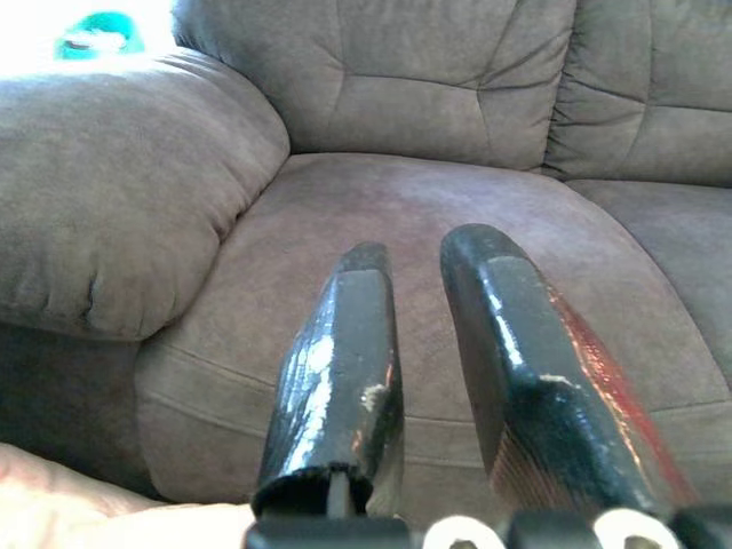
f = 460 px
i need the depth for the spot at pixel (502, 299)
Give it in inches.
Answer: Around 2.6 in.
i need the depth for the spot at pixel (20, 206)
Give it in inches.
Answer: Around 11.1 in.
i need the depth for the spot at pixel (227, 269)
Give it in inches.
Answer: Around 16.3 in.
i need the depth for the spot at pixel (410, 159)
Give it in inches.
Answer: Around 28.8 in.
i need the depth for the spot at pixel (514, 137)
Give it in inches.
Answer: Around 30.5 in.
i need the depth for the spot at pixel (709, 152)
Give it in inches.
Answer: Around 30.7 in.
